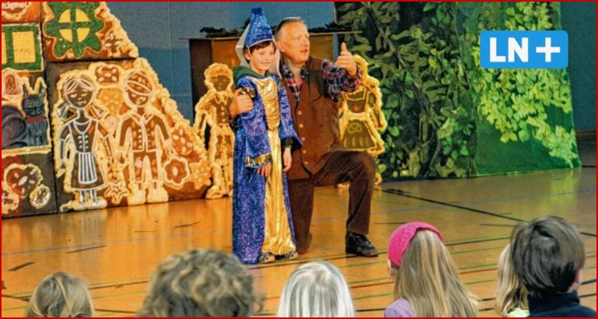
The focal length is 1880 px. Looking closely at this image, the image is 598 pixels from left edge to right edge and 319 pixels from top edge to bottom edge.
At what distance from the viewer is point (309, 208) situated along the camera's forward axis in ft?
40.4

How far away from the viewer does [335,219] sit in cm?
1473

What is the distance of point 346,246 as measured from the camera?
40.4ft

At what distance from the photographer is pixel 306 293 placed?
514 cm

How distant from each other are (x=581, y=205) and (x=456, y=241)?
8.40ft

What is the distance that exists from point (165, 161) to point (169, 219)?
5.49 feet

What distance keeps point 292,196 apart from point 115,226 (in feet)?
9.31

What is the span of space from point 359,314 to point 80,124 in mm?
7315

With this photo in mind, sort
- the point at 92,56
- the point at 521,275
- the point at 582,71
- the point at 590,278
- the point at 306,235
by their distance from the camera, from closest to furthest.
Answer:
the point at 521,275, the point at 590,278, the point at 306,235, the point at 92,56, the point at 582,71

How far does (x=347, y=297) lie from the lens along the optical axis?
517 centimetres

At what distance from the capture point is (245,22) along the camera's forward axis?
16.6 meters

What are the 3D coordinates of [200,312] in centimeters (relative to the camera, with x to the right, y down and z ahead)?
(-24, 38, 461)

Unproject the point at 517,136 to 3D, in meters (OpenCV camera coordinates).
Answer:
(2.14, -0.22, 18.38)

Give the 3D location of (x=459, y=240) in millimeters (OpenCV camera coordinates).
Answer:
(1084, 549, 12669)

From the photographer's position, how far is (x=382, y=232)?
13520 mm

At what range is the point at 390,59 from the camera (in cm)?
1770

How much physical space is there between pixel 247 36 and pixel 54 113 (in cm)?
457

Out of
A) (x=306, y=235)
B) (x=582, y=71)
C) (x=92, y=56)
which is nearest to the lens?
(x=306, y=235)

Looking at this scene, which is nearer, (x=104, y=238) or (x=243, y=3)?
(x=104, y=238)

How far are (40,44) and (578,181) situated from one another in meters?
5.05

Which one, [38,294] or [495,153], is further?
[495,153]

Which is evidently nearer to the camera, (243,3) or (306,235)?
(306,235)

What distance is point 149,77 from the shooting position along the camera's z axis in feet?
54.4
